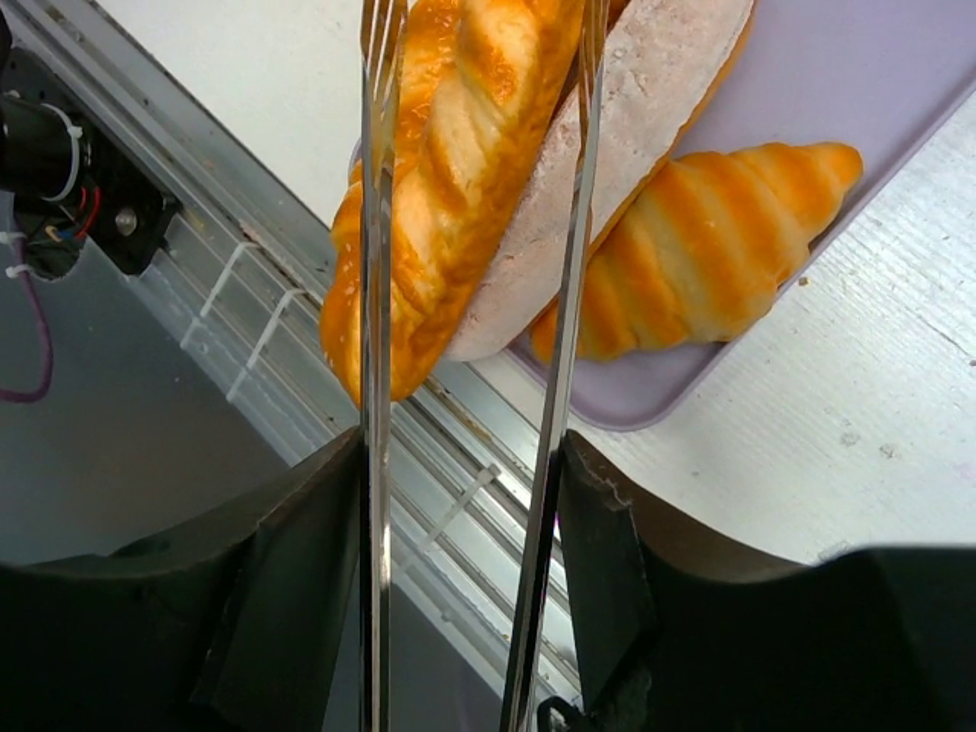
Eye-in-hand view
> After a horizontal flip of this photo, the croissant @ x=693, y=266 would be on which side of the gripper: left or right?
Left.
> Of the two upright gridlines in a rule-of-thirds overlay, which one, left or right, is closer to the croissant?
Right.
